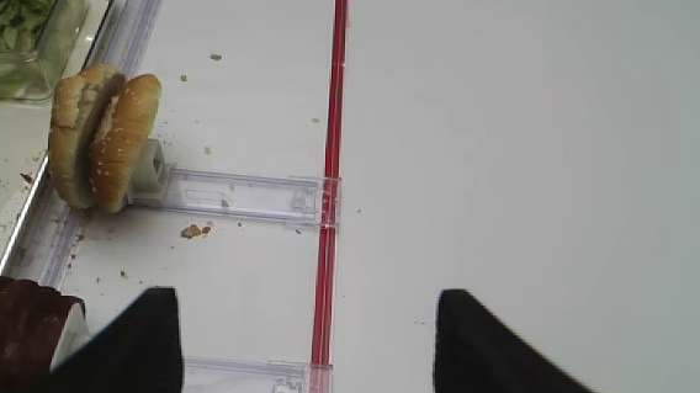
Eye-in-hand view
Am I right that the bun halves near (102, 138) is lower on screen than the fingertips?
No.
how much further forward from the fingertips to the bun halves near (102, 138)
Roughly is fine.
Still 22 centimeters.
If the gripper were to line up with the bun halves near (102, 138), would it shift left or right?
Left, as far as I can tell.
